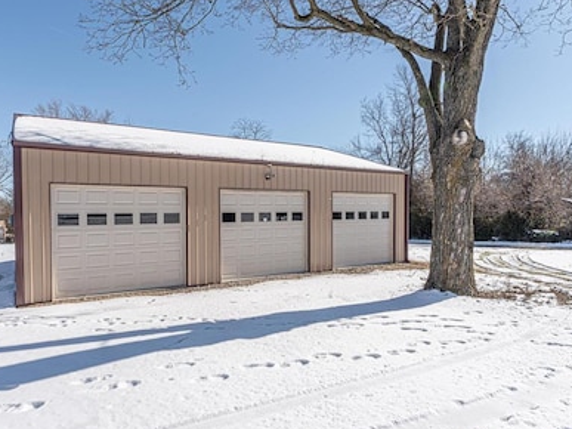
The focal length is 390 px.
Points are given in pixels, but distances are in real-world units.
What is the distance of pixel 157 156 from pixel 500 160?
26.8 m

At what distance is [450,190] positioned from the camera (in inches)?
279

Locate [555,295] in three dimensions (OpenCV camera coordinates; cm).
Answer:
(464, 142, 748)

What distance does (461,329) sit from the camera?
16.5 ft

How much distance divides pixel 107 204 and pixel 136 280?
5.34 ft

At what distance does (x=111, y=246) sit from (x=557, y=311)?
744cm

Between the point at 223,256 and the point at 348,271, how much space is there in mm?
3522

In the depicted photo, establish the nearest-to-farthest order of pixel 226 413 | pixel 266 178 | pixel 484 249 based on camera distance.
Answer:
pixel 226 413, pixel 266 178, pixel 484 249

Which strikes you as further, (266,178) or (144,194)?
(266,178)

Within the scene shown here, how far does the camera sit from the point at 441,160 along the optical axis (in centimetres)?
718

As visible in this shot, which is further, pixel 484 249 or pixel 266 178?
pixel 484 249

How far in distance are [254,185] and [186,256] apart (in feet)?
7.69

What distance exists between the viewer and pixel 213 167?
8.52 m

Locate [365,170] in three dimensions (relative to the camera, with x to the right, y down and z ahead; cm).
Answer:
(219, -124, 1157)

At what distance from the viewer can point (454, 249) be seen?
7.11m

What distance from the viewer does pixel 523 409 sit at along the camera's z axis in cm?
300

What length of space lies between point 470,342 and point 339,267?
6.61 metres

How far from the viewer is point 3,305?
6147 mm

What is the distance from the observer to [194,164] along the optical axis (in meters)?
8.21

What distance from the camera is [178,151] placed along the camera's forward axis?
318 inches

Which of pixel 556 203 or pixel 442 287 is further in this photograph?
pixel 556 203

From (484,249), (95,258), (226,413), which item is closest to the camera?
(226,413)

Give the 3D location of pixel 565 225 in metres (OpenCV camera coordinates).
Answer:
(13.81, 0.59, 21.55)
